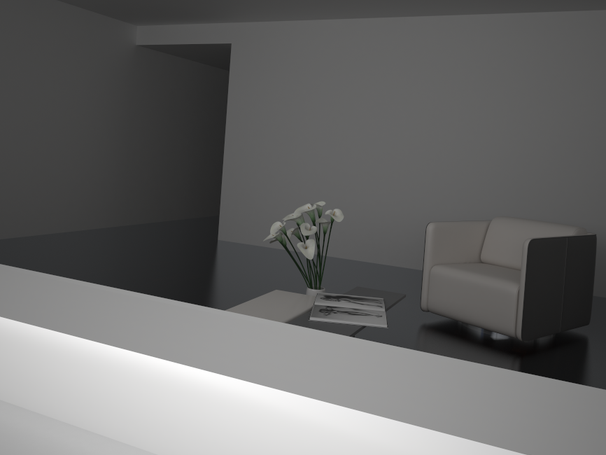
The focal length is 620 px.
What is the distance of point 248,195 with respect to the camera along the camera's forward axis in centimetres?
692

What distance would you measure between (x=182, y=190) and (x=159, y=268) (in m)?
3.58

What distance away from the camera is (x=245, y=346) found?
43 centimetres

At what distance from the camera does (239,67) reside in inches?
270

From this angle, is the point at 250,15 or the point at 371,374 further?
the point at 250,15

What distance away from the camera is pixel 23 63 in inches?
238

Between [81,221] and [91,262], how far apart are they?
75.0 inches

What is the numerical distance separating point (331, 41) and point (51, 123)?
10.2ft

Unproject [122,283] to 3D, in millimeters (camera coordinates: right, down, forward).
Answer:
(-1349, 411, 4671)

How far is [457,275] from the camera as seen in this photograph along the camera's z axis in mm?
4016

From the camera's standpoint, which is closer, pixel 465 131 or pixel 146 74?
pixel 465 131

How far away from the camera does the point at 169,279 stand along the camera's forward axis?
16.1 feet

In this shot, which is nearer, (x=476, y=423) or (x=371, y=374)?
(x=476, y=423)

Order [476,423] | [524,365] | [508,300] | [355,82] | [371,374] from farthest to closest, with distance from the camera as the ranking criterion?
[355,82], [508,300], [524,365], [371,374], [476,423]

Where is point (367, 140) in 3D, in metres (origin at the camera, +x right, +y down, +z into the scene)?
(0.66, -0.89, 6.27)

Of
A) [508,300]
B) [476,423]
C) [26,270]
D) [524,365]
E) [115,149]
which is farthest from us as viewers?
[115,149]

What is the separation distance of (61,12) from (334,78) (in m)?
3.01

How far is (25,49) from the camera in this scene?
19.8 feet

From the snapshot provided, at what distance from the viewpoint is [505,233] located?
14.5 ft

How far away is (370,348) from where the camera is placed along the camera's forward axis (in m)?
0.45

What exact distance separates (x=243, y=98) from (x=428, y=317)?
3608 mm

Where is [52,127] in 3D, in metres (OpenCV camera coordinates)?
(-2.69, -1.07, 6.50)

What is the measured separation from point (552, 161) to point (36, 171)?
5115 mm
